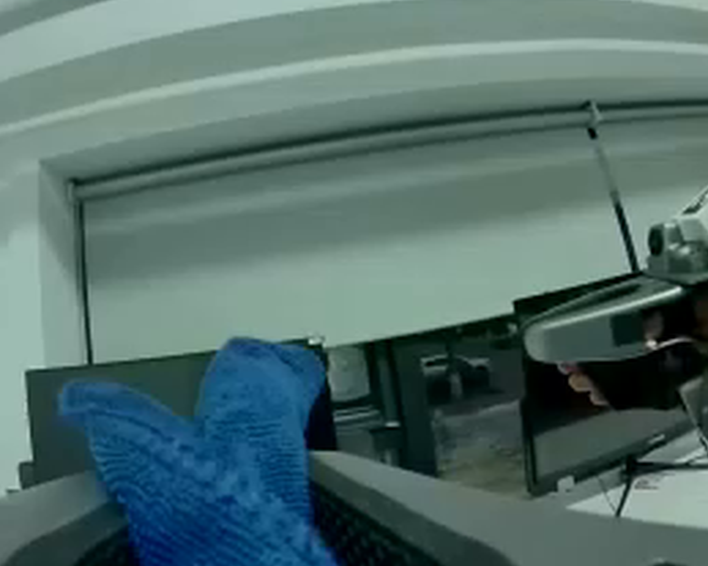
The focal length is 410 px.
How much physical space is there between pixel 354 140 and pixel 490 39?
55.0 centimetres

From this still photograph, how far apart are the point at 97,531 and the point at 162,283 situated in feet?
3.846

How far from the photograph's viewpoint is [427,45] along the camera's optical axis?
3.777 ft

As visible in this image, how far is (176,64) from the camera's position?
37.63 inches

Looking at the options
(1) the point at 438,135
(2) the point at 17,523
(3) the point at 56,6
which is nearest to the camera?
(2) the point at 17,523

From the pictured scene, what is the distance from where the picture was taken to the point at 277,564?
7.2 centimetres

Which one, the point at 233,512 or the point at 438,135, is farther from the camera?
the point at 438,135

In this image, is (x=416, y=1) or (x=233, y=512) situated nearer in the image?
(x=233, y=512)

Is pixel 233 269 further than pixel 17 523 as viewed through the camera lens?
Yes

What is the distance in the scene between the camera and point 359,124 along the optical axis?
1210 millimetres

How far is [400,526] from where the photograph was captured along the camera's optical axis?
8.1 centimetres

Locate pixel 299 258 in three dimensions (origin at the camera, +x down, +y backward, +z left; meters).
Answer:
(-0.071, -1.200, 0.157)

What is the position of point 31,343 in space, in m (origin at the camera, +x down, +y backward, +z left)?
(0.172, -0.832, 0.797)

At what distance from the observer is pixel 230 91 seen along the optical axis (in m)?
1.005

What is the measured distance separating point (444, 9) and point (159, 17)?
0.792m

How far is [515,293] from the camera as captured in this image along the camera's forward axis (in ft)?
4.268

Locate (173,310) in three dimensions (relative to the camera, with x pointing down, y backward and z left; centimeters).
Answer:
(8.7, -111.7, 51.6)

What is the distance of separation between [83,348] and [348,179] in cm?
96.0

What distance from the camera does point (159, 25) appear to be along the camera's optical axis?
0.862m

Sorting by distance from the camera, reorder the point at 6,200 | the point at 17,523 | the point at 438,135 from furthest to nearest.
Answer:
the point at 438,135
the point at 6,200
the point at 17,523

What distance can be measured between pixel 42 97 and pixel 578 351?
1308 millimetres

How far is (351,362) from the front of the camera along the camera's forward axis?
4.198 feet

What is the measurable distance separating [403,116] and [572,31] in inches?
26.77
